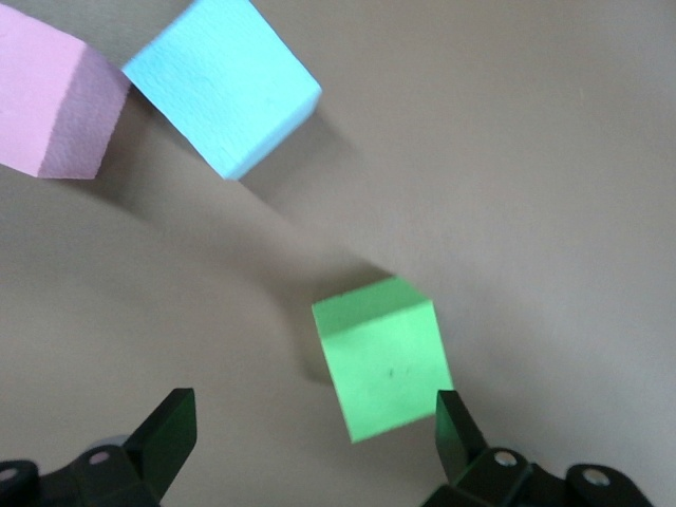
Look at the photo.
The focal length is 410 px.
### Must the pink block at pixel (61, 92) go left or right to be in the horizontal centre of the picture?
Right.

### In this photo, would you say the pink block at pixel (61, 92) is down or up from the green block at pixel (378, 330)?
Up.

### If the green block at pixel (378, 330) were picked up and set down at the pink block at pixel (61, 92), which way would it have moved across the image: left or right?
Left.

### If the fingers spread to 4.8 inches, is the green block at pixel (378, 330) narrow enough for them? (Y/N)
Y.

